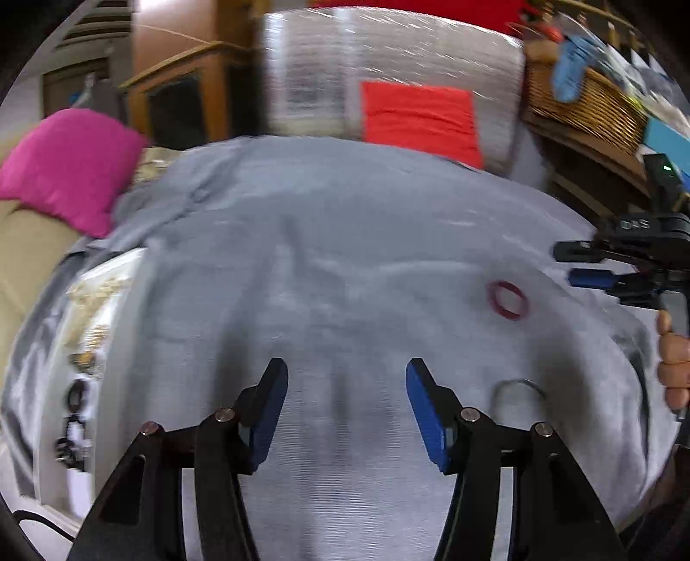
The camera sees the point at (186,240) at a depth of 360 mm.
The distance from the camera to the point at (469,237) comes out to 362 mm.
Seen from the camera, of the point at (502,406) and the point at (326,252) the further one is the point at (326,252).
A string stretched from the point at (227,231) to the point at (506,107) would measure 1070 mm.
